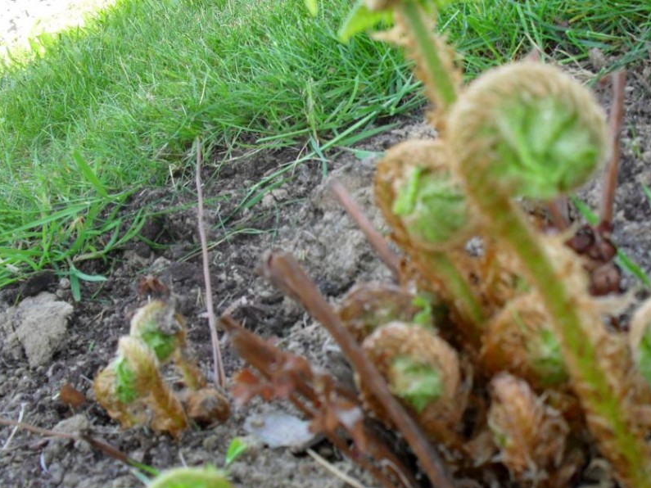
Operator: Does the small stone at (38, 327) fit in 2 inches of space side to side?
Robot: Yes
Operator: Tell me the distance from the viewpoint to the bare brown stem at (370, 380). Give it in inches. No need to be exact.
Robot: Estimated at 17 inches.
